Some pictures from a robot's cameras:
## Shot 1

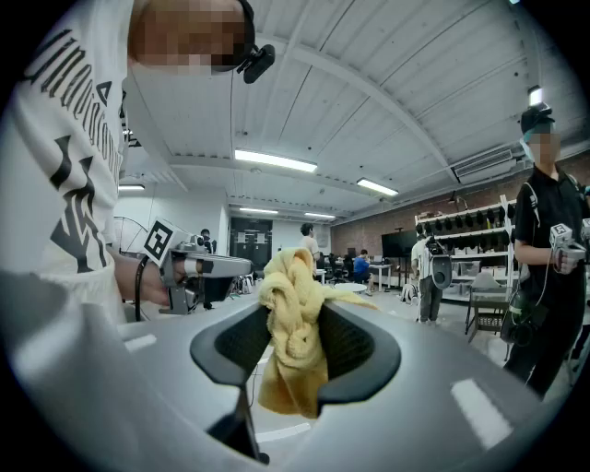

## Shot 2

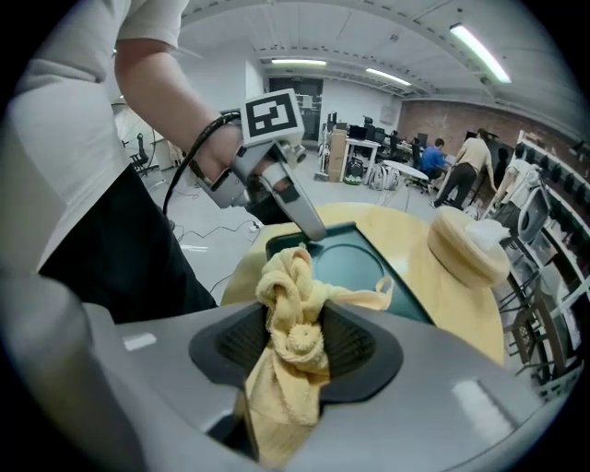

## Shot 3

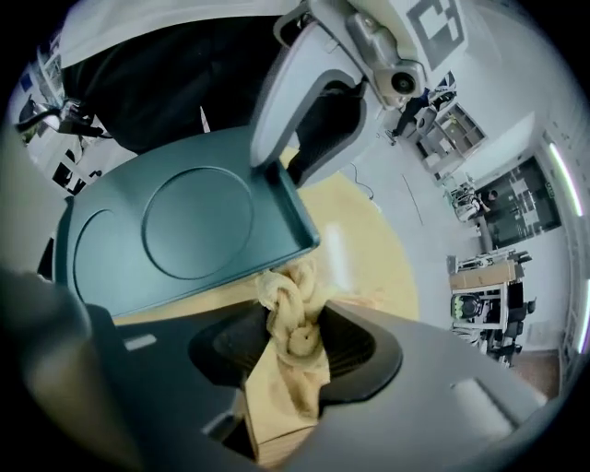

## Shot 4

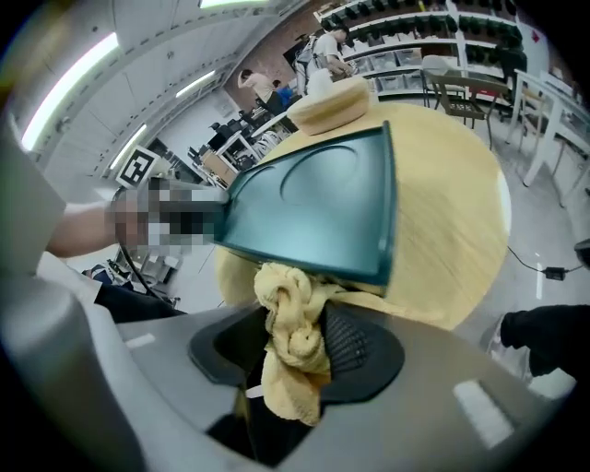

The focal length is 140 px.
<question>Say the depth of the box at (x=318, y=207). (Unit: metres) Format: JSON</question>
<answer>{"answer_m": 0.1}</answer>
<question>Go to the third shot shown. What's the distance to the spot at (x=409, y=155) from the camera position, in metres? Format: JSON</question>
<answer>{"answer_m": 2.0}</answer>
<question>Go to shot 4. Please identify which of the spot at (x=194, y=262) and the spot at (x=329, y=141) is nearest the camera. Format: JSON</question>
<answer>{"answer": "spot at (x=329, y=141)"}</answer>
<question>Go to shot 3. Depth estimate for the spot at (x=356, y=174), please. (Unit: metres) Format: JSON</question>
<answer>{"answer_m": 1.4}</answer>
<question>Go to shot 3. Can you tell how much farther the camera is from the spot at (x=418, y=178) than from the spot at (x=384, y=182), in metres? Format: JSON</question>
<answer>{"answer_m": 0.4}</answer>
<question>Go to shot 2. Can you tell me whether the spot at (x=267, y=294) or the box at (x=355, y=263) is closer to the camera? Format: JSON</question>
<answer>{"answer": "spot at (x=267, y=294)"}</answer>
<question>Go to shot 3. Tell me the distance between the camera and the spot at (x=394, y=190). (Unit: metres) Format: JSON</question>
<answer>{"answer_m": 1.6}</answer>
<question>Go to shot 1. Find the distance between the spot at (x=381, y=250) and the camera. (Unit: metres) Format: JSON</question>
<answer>{"answer_m": 4.5}</answer>
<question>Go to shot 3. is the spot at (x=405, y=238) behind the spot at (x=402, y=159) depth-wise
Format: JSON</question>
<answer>{"answer": false}</answer>
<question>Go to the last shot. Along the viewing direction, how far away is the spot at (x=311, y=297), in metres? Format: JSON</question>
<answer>{"answer_m": 0.1}</answer>
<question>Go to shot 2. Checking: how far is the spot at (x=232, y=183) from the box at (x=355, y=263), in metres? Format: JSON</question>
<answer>{"answer_m": 0.2}</answer>
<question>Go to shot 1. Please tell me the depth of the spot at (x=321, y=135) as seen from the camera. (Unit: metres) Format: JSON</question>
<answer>{"answer_m": 1.9}</answer>
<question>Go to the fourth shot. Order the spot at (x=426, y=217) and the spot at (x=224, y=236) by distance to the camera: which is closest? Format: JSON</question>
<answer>{"answer": "spot at (x=426, y=217)"}</answer>
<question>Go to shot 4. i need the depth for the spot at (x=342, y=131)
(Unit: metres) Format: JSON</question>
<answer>{"answer_m": 0.3}</answer>
